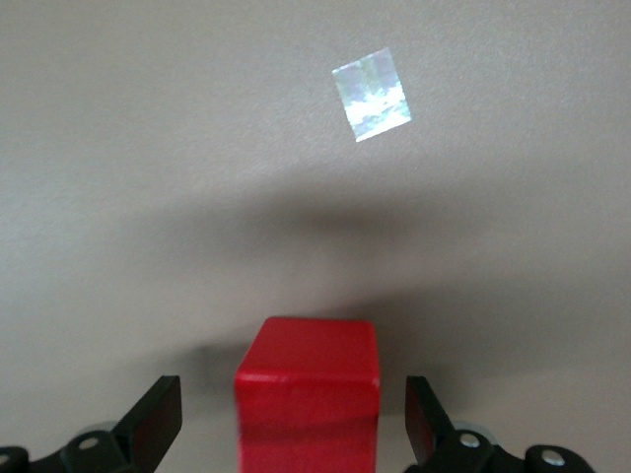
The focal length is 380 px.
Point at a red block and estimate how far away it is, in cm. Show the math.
Position in the image: (308, 373)
Endpoints: (236, 395), (378, 395)
Apparent size = 378 - 236 = 142 px
Actual size ≈ 4.8 cm
Distance from the camera = focal length * actual size / apparent size = 380 * 4.8 / 142 = 12.8 cm
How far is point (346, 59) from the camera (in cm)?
15.0
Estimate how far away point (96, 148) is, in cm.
16.3
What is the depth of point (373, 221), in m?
0.161
